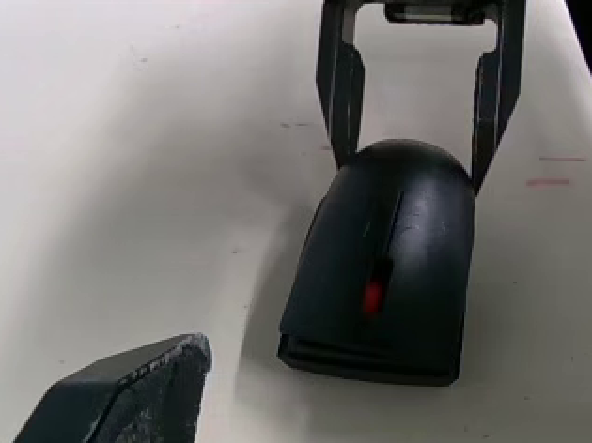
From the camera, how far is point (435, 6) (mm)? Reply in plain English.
Point (435, 6) lies at roughly 283 mm from the camera.
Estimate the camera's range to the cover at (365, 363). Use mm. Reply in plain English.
The cover at (365, 363) has a depth from the camera of 221 mm.
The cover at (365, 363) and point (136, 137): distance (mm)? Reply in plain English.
The direct distance between the cover at (365, 363) and point (136, 137) works out to 185 mm.
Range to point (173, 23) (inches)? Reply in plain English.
Seen from the camera, point (173, 23) lies at a depth of 18.4 in.
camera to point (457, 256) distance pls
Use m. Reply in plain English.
The estimated depth of point (457, 256) from the camera is 0.244 m.
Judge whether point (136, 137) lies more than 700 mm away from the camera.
No.
